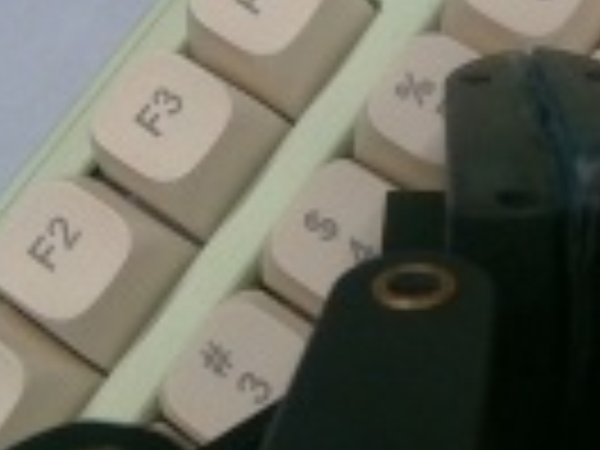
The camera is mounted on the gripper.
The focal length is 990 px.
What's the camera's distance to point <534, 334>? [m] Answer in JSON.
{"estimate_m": 0.091}
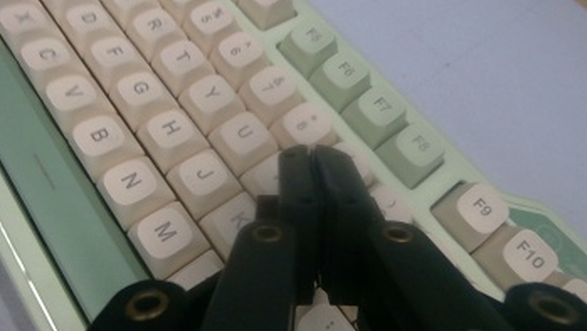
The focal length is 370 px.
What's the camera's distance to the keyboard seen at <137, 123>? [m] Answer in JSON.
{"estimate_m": 0.116}
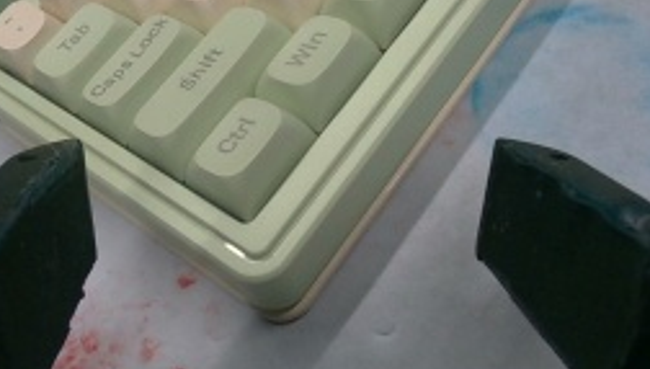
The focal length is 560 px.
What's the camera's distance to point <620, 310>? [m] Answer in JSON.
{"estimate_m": 0.081}
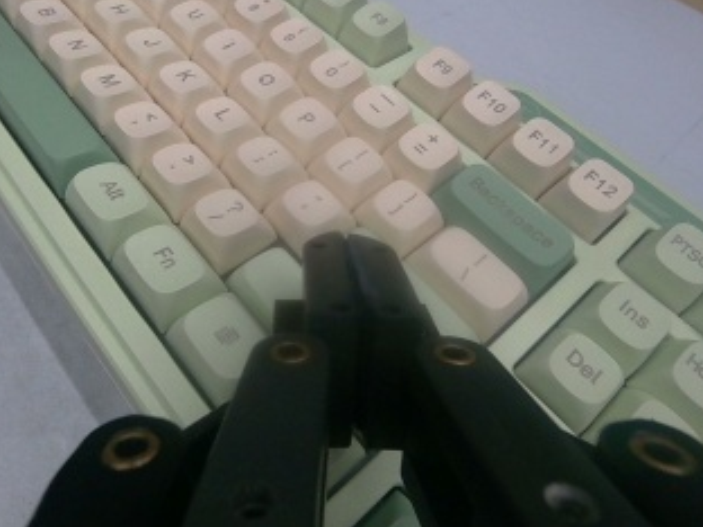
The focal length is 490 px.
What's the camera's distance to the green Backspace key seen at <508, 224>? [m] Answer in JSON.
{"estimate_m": 0.126}
